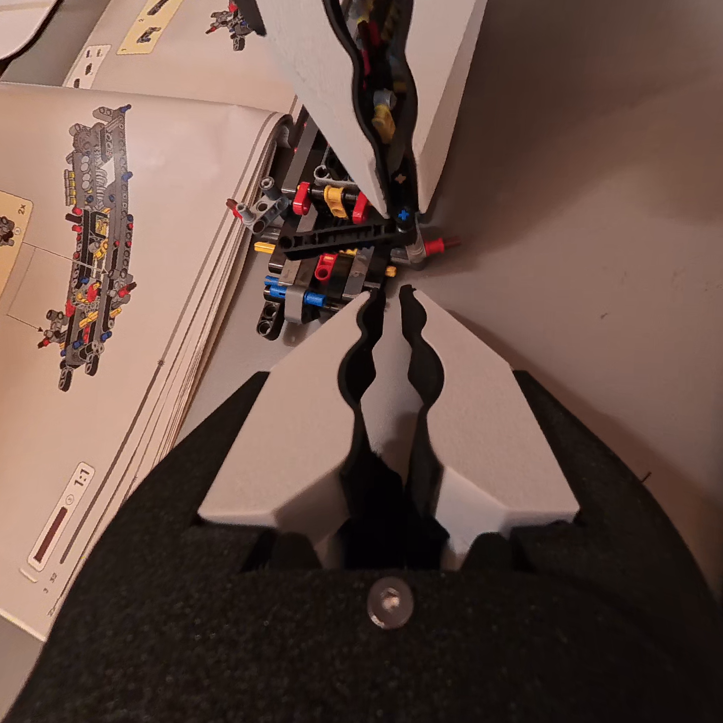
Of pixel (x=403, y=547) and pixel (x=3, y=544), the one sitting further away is pixel (x=3, y=544).
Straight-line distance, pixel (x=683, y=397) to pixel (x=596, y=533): 10.6 centimetres.
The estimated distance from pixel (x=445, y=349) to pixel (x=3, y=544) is 23.1 centimetres.
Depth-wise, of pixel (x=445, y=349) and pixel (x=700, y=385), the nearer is pixel (x=445, y=349).
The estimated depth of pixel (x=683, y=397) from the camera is 12.9 centimetres.
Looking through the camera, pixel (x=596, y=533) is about 6.0 centimetres away.
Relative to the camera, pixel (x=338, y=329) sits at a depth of 11.3 centimetres.
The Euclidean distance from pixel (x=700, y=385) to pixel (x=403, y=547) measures 12.5 centimetres.
